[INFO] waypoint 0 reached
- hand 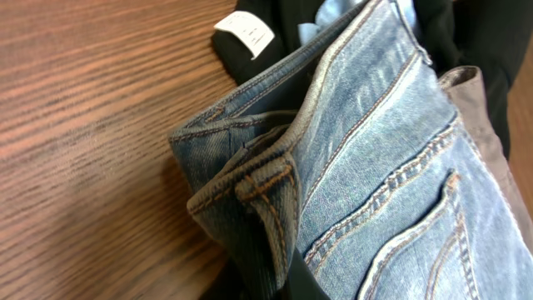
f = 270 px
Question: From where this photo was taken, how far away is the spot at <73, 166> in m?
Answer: 0.142

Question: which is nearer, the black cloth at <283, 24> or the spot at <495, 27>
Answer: black cloth at <283, 24>

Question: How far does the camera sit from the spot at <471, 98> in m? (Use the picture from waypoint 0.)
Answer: 0.236

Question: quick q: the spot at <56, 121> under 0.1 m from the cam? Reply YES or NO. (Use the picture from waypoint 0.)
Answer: NO.

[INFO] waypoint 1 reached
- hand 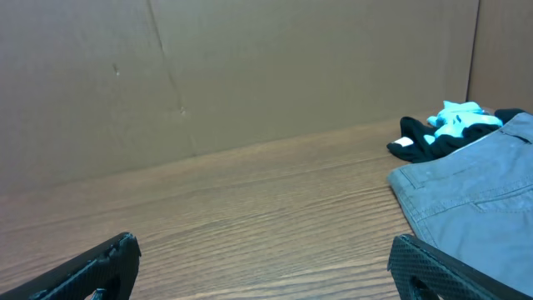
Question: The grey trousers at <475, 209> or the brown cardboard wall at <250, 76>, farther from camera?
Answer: brown cardboard wall

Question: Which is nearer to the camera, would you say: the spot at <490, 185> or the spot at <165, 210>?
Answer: spot at <490, 185>

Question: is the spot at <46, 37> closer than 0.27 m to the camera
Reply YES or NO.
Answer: NO.

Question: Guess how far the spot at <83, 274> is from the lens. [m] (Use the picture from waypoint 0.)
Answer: 0.138

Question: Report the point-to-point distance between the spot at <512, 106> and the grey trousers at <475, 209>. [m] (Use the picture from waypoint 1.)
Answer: 0.444

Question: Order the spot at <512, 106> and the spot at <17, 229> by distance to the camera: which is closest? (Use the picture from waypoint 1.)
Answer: spot at <17, 229>

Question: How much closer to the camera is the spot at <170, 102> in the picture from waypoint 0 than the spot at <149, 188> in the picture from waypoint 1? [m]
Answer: 0.368

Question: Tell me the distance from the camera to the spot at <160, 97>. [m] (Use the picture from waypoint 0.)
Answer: 0.168

